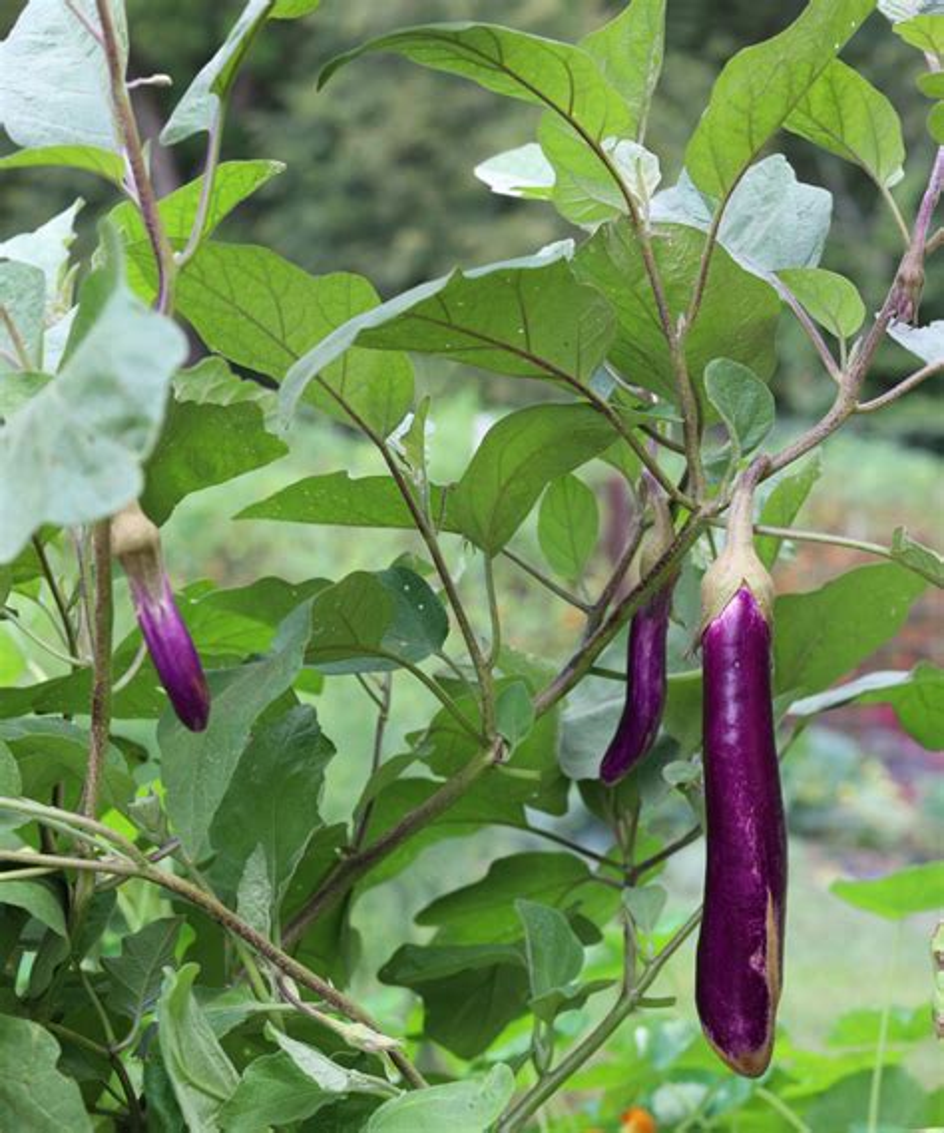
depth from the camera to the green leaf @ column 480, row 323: 1.23 meters
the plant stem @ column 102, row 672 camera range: 1.19 meters
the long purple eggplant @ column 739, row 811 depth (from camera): 1.19 meters
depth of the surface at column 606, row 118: 1.26 meters
